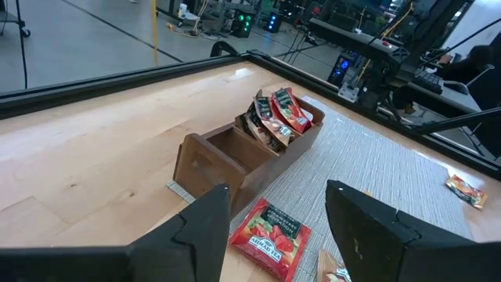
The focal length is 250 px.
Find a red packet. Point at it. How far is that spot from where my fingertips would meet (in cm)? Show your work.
Where the fingertips would meet: pixel (276, 187), depth ≈ 11.0 cm
Red packet: pixel (269, 234), depth ≈ 25.2 cm
Forward = object depth − fingertip depth = 25.2 − 11.0 = 14.2 cm
Right of the fingertips ≈ 0.7 cm
Down from the fingertips ≈ 7.1 cm
Straight-line distance = √(forward² + right² + down²) = √(14.2² + 0.7² + 7.1²) = 15.9 cm
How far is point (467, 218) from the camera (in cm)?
41.5
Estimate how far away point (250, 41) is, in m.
4.259
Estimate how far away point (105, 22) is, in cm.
320.3
